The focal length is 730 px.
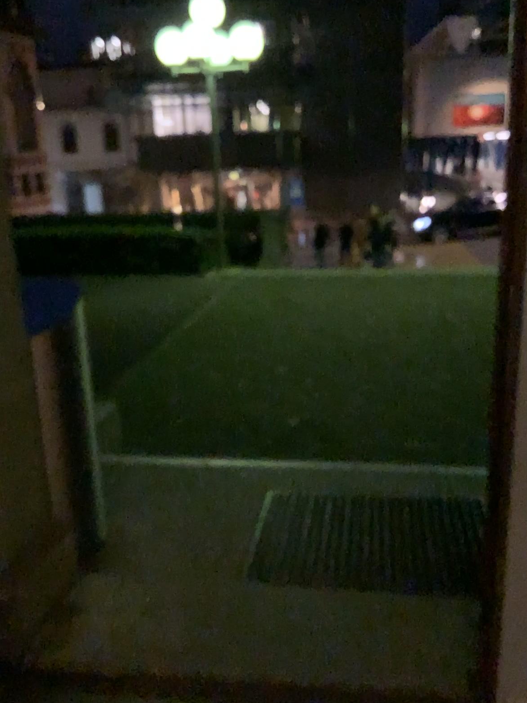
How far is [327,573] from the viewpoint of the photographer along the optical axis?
8.58 ft

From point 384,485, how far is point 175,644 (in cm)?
141

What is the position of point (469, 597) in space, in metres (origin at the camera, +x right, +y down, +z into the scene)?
(0.70, 0.83, 2.48)

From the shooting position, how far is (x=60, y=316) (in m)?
2.52

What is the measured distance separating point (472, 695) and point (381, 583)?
22.6 inches

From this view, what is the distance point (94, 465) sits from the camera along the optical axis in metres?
2.91

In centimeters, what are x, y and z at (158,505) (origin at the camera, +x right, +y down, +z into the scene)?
(-47, 68, 325)

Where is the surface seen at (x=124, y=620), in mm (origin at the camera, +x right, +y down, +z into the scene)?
(-452, 875, 2380)

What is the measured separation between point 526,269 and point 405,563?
1393mm

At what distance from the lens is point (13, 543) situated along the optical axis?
7.54ft

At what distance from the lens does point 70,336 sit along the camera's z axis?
8.54 ft

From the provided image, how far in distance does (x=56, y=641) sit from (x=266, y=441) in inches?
106

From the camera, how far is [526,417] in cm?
170

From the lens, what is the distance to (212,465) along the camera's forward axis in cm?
378

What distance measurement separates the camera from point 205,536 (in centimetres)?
295

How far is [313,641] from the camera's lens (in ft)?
7.40
